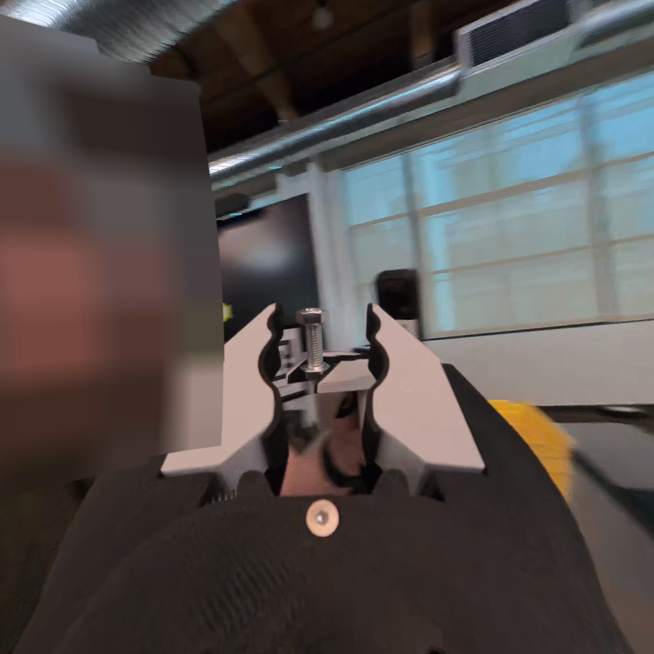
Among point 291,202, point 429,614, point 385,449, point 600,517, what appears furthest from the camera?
point 291,202

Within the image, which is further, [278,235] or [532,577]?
[278,235]

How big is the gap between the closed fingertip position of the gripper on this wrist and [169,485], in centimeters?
11.0

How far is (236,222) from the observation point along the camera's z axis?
184.7 centimetres

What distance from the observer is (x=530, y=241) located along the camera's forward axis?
2593mm

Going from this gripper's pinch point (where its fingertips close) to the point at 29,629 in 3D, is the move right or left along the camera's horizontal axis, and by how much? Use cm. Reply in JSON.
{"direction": "left", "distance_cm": 4.4}

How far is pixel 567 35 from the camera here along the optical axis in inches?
66.76

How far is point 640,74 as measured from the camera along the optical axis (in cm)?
227.5

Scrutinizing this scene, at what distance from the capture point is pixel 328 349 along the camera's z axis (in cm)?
275.0

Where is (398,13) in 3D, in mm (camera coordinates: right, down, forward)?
(554, -2425, 2120)

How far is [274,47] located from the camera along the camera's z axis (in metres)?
2.333

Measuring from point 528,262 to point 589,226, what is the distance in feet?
1.754

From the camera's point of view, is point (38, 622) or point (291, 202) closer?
point (38, 622)

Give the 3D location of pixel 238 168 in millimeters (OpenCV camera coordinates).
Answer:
(-887, -1589, 2743)

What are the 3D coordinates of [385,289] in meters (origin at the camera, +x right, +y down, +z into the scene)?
(0.059, -0.038, 0.279)

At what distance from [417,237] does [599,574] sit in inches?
116.94

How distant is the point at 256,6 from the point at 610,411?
4.200 m

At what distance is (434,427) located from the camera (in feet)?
0.233

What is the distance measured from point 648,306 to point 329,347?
2765mm

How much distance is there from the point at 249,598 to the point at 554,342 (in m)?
3.214

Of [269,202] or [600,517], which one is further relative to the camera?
[269,202]

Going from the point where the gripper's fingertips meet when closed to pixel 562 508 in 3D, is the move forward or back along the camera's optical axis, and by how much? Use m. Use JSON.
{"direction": "back", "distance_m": 0.098}

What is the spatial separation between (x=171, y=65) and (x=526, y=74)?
2.822 meters

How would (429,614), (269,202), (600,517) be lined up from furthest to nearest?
(269,202), (600,517), (429,614)

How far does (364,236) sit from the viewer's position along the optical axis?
3.121 metres

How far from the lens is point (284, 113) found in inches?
103.77

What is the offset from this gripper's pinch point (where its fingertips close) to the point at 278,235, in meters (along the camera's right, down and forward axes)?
(-0.310, -0.569, 1.594)
